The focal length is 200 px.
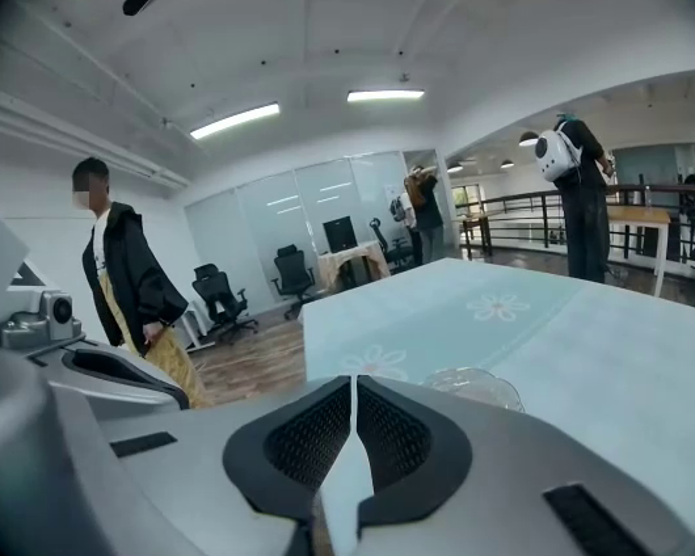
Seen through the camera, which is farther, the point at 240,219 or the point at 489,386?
the point at 240,219

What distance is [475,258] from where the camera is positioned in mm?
3007

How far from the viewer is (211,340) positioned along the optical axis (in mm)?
2652

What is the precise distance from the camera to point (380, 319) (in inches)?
22.38

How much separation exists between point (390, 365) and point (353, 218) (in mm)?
3432

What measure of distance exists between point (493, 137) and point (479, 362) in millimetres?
4168

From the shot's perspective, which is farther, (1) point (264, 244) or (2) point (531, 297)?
(1) point (264, 244)

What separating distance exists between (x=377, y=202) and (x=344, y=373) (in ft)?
11.962

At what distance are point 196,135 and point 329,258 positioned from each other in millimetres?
2477

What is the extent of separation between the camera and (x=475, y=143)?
2.792 metres

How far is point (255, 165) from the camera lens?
3057 millimetres

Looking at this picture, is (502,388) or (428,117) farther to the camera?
(428,117)

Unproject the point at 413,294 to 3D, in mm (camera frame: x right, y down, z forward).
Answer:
(231, 58, 666)

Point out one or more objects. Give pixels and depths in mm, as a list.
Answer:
- plate [474,387]: 237 mm

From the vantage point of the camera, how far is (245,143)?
2.929 metres

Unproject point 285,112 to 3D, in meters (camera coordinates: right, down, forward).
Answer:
(-1.172, -2.987, 2.894)

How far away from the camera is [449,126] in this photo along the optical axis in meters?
3.092

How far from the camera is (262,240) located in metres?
3.320
